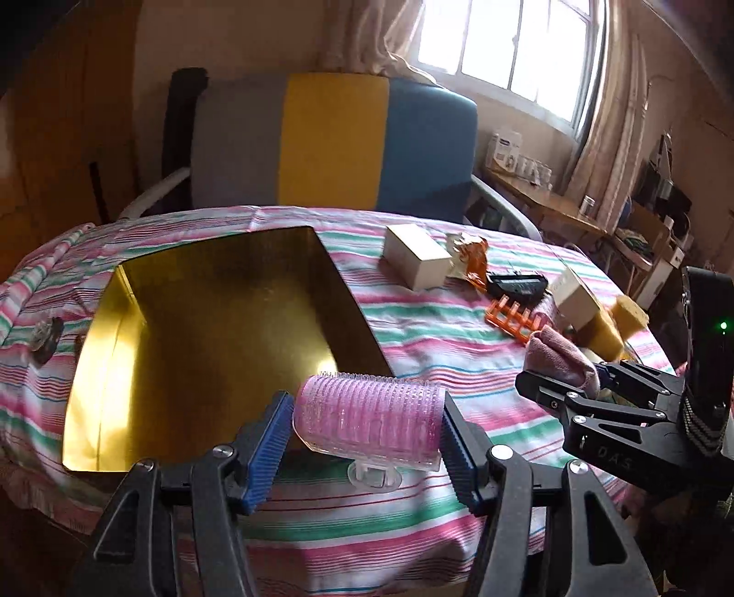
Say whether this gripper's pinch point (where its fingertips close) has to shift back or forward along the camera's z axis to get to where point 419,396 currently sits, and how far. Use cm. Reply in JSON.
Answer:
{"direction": "back", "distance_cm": 1.9}

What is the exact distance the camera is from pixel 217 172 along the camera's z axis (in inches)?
34.15

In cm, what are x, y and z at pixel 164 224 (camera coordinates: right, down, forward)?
(-38.9, -19.0, 43.5)

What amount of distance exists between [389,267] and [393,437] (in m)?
0.32

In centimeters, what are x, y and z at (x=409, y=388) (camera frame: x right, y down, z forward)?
(2.1, 2.9, 11.8)

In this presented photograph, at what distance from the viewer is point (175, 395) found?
212mm

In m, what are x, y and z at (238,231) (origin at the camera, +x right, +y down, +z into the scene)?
(-0.200, -0.147, 0.416)

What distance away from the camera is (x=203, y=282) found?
32.2cm

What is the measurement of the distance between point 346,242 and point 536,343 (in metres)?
0.33

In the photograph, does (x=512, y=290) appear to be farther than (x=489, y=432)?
Yes

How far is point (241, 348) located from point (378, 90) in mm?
1017

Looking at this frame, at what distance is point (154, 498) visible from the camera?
52 millimetres

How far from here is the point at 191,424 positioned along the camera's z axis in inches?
7.75

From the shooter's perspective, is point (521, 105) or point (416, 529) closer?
point (416, 529)

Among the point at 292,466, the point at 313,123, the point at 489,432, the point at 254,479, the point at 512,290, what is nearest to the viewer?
the point at 254,479

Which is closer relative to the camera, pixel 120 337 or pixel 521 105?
pixel 120 337

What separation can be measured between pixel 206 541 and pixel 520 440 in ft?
0.86

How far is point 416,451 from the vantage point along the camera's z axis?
10.2 centimetres

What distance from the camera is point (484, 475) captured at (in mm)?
67

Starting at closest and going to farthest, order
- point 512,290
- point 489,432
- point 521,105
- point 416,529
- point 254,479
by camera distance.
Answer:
1. point 254,479
2. point 416,529
3. point 489,432
4. point 512,290
5. point 521,105

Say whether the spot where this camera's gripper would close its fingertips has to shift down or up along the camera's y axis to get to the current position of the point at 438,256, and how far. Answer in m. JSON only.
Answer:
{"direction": "up", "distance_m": 0.117}

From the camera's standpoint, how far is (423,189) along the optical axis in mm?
973

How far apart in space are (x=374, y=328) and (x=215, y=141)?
3.329 feet

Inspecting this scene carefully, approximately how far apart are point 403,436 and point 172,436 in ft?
0.66

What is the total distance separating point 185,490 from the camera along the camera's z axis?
0.196ft

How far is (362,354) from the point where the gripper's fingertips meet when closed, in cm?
11.3

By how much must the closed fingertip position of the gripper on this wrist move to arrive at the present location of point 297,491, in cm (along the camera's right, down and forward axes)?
(-4.5, 8.7, 4.2)
